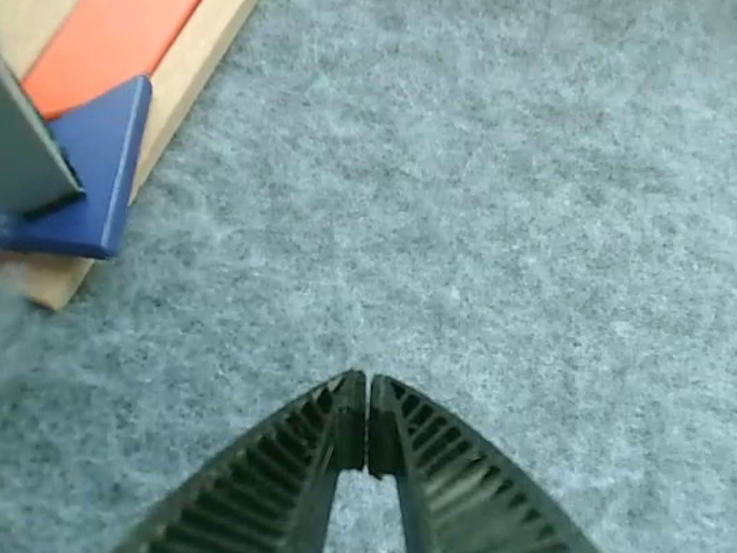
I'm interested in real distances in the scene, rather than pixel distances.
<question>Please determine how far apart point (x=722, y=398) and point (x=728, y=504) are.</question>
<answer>2.8 centimeters</answer>
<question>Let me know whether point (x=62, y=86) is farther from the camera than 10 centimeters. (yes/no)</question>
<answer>yes</answer>
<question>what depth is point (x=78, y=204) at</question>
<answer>14.3 centimeters</answer>
